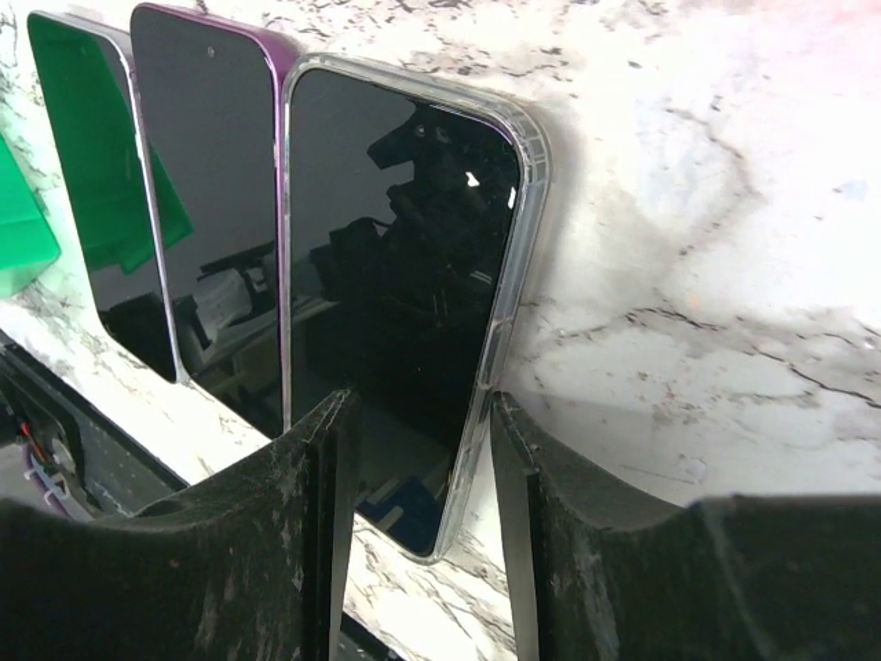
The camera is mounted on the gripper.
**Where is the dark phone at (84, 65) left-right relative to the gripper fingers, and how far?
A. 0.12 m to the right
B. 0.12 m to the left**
B

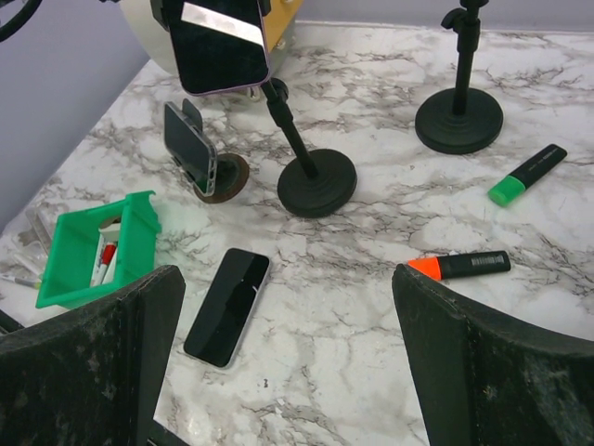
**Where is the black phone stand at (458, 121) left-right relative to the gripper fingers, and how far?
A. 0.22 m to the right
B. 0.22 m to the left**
A

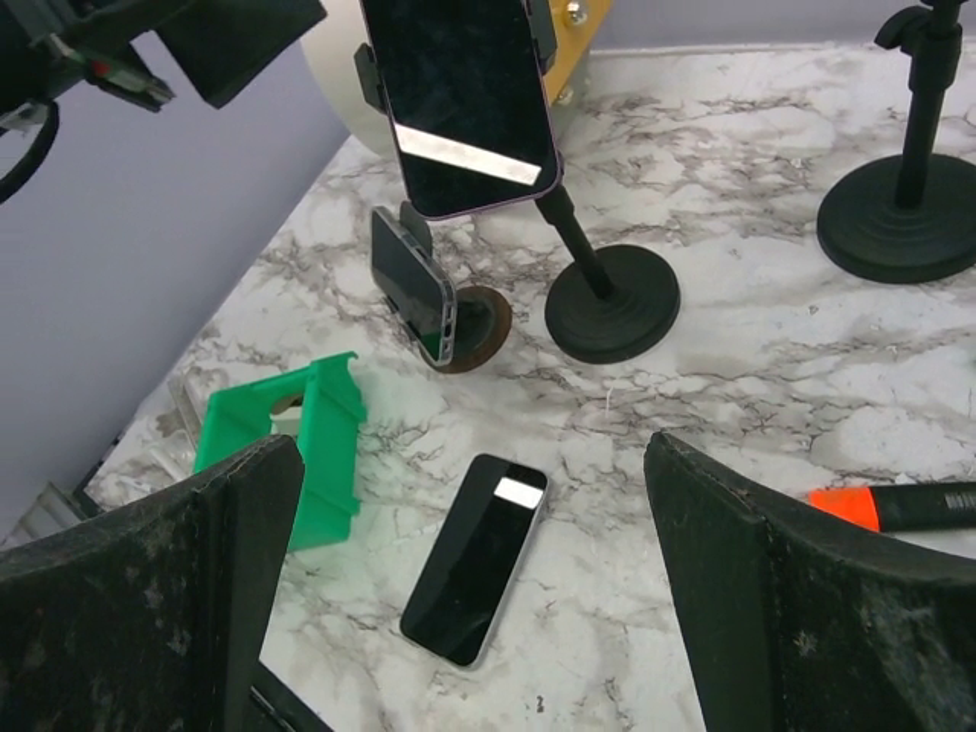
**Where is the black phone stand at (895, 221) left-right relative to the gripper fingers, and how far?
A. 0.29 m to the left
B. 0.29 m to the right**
B

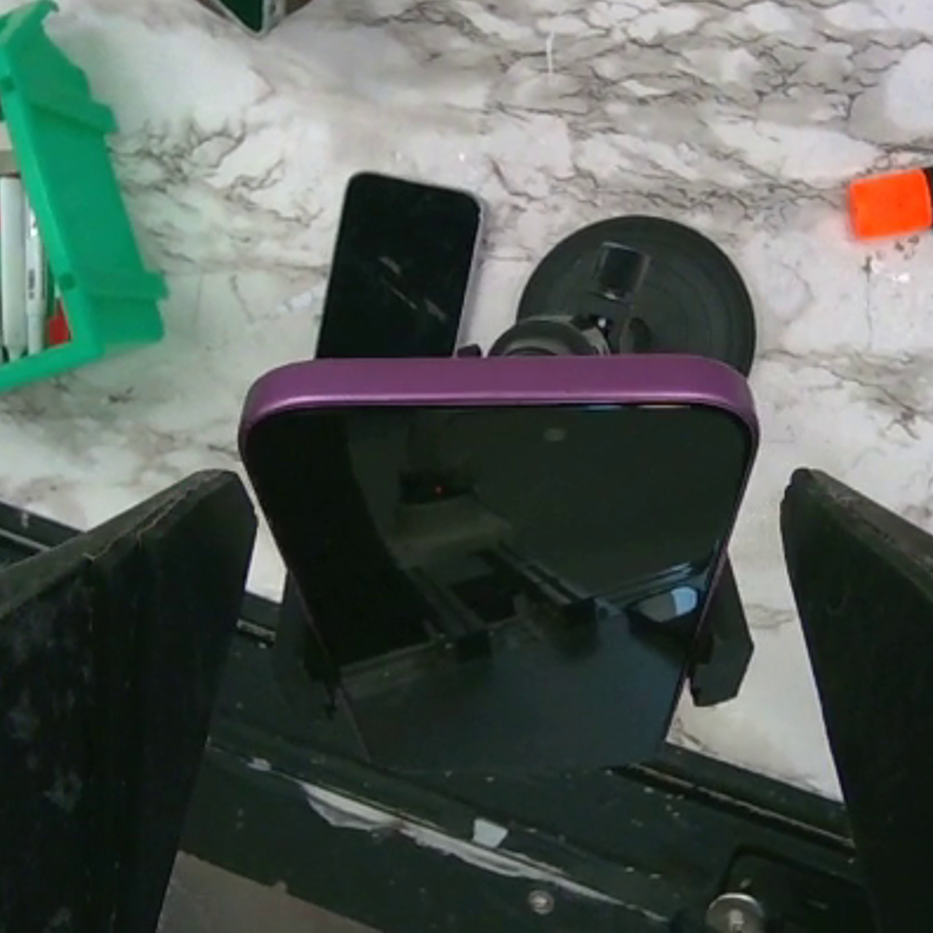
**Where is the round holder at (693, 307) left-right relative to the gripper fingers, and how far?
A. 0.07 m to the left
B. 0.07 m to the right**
B

